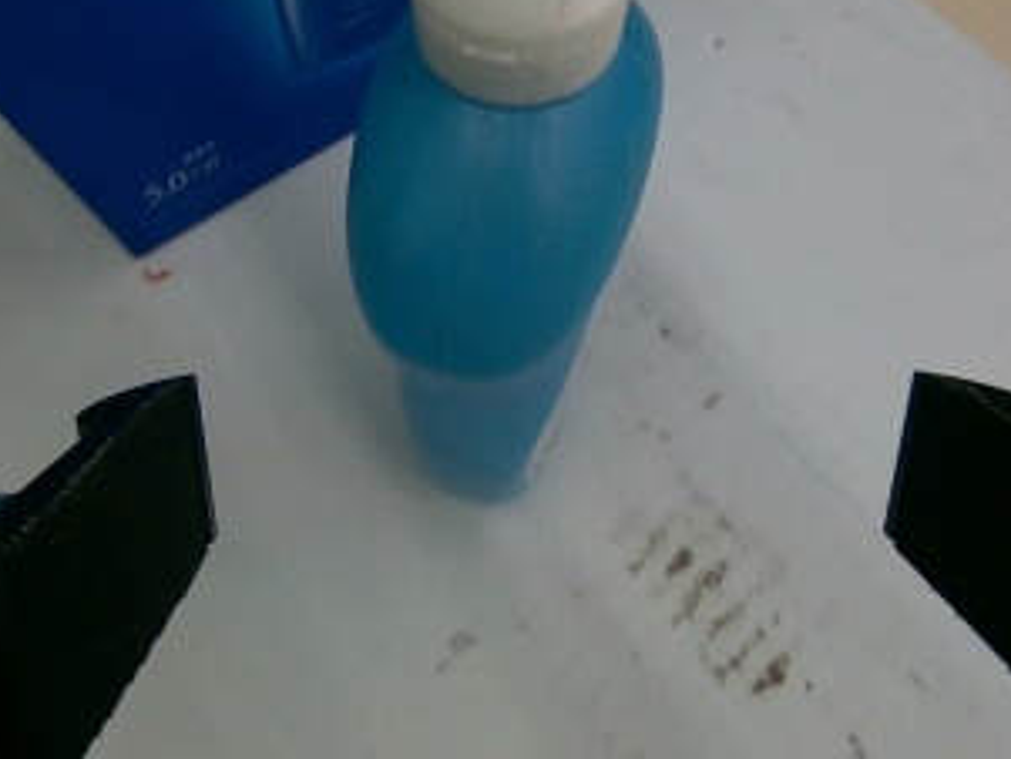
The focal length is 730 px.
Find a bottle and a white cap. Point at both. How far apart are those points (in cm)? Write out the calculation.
Bottle: pixel (508, 129), depth ≈ 11.3 cm
White cap: pixel (515, 11), depth ≈ 9.8 cm
Gap across the image ≈ 1.1 cm
Depth gap = 11.3 − 9.8 = 1.5 cm
Straight-line distance = √(gap across the image² + depth gap²) = √(1.1² + 1.5²) = 1.9 cm
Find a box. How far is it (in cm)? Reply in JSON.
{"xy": [169, 65], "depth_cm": 23.5}
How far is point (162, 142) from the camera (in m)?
0.257
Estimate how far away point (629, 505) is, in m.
0.259
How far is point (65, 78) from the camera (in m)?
0.217
